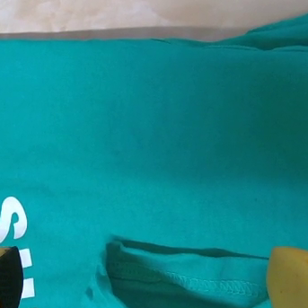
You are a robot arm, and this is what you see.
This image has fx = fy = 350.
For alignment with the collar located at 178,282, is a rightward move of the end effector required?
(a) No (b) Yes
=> b
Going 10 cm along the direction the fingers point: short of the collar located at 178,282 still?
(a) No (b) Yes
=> a
